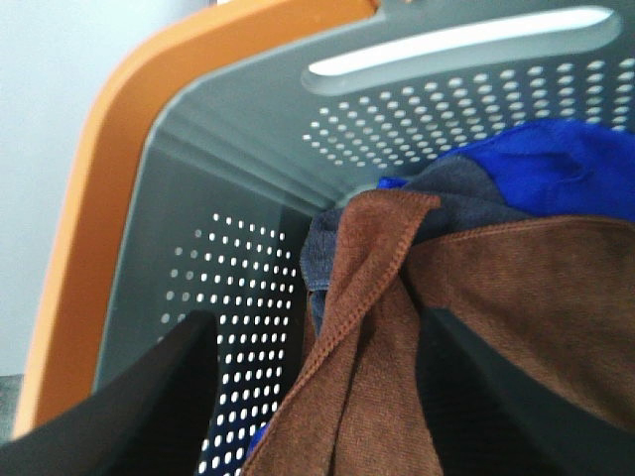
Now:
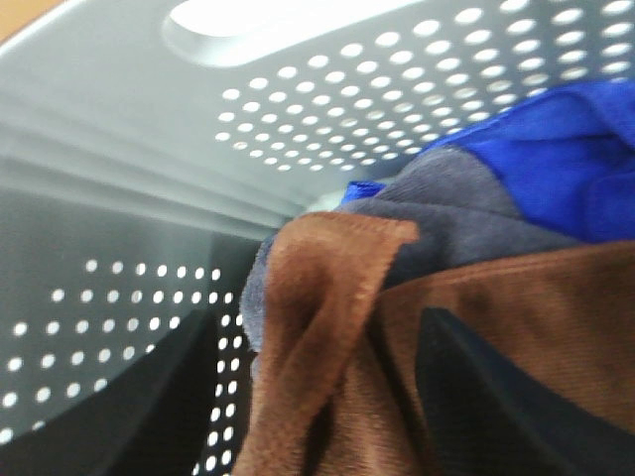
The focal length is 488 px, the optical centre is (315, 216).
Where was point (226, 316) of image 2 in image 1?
[285, 268]
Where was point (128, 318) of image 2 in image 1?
[231, 257]
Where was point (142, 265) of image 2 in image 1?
[242, 222]
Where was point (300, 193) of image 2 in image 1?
[343, 183]
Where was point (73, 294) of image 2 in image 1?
[206, 234]
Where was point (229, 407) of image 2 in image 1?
[285, 333]
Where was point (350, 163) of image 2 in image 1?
[386, 162]
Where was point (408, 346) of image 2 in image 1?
[426, 279]
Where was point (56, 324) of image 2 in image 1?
[195, 252]
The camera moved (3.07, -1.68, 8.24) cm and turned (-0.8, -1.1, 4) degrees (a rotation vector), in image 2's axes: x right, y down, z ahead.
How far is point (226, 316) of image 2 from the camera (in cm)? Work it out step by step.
Match in image 1: (285, 268)
Lens distortion: small
With the camera's turn undone = (285, 268) rotated by (0.8, 1.1, -4) degrees = (298, 263)
Parallax in x = 298 − 226 = 72 px
Pixels from centre = 298 − 315 = -17 px
Depth = (focal length × move right − pixels from centre × move ahead) ÷ parallax = (488 × 3.07 − (-17) × 8.24) ÷ 72 = (1498.16 − (-140.08)) ÷ 72 = 1638.24 ÷ 72 = 22.8 cm
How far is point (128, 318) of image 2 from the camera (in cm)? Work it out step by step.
Match in image 1: (231, 257)
Lens distortion: small
With the camera's turn undone = (231, 257) rotated by (0.8, 1.1, -4) degrees = (244, 255)
Parallax in x = 244 − 128 = 116 px
Pixels from centre = 244 − 315 = -71 px
Depth = (focal length × move right − pixels from centre × move ahead) ÷ parallax = (488 × 3.07 − (-71) × 8.24) ÷ 116 = (1498.16 − (-585.04)) ÷ 116 = 2083.2 ÷ 116 = 18.0 cm
